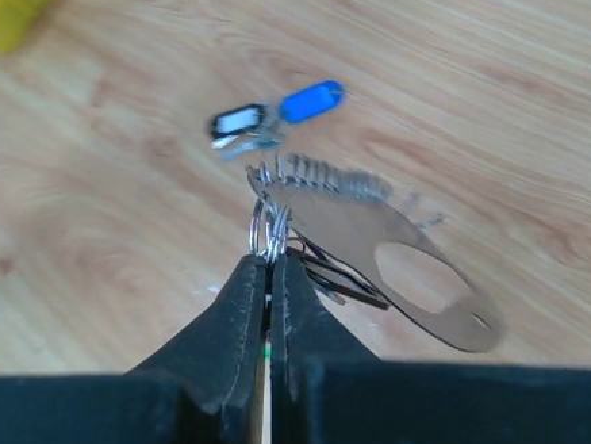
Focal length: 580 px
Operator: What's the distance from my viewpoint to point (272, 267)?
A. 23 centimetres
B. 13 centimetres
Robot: B
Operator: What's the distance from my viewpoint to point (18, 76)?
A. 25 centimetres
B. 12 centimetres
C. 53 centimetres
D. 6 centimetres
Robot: C
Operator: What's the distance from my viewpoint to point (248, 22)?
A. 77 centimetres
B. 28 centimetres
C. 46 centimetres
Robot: C
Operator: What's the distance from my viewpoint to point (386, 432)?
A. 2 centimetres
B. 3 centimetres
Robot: B
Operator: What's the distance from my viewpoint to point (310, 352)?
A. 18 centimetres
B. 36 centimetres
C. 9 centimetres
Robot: C
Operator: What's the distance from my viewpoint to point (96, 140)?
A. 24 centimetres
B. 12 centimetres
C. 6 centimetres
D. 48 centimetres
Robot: D
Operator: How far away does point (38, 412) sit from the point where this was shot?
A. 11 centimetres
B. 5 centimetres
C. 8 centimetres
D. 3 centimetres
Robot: D
